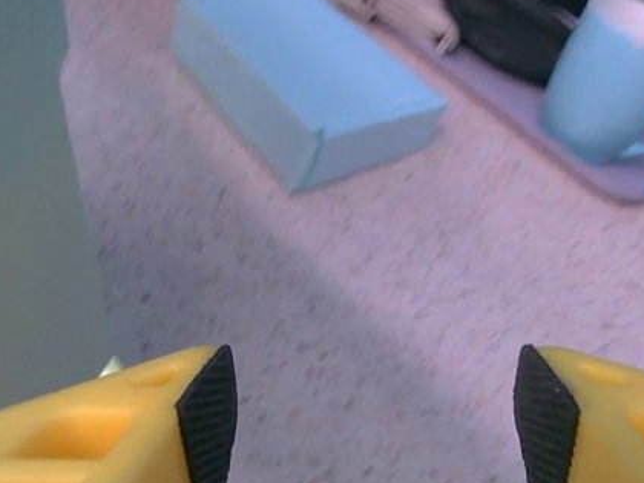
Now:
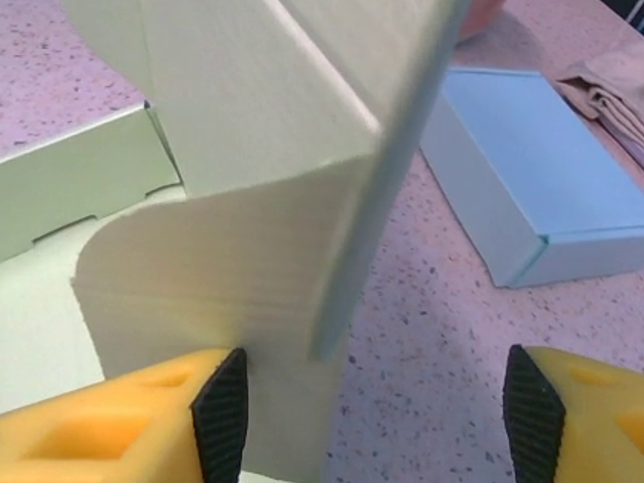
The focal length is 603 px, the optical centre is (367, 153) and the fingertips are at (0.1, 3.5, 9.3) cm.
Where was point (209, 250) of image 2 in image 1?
out of view
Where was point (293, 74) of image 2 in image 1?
out of view
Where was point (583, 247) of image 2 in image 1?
[362, 134]
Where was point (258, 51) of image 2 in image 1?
out of view
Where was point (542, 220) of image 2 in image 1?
[317, 115]
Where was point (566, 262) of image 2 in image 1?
[350, 153]
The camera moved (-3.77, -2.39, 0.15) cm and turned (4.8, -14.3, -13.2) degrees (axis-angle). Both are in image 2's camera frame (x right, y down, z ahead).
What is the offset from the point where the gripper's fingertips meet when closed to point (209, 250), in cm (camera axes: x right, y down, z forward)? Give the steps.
Same point in image 1: out of view, so can't triangulate
Estimated depth ~ 8.0 cm
Right of the camera = (x - centre x) * depth / focal length = (209 - 367) * 8.0 / 603 = -2.1 cm
Down from the camera = (y - centre y) * depth / focal length = (250 - 153) * 8.0 / 603 = 1.3 cm
Offset = (right, down, depth) - fingertips = (-2.1, 1.3, 8.0) - (0.1, 3.5, 9.3) = (-2.2, -2.2, -1.3) cm
If I closed now, would that point be between the fingertips? no
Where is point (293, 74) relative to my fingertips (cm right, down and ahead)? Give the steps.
Same point in image 1: out of view, so can't triangulate
Estimated depth ~ 7.8 cm
Right of the camera = (x - centre x) * depth / focal length = (293 - 367) * 7.8 / 603 = -1.0 cm
Down from the camera = (y - centre y) * depth / focal length = (74 - 153) * 7.8 / 603 = -1.0 cm
Offset = (right, down, depth) - fingertips = (-1.0, -1.0, 7.8) - (0.1, 3.5, 9.3) = (-1.1, -4.5, -1.5) cm
If I closed now, would that point be between the fingertips? no
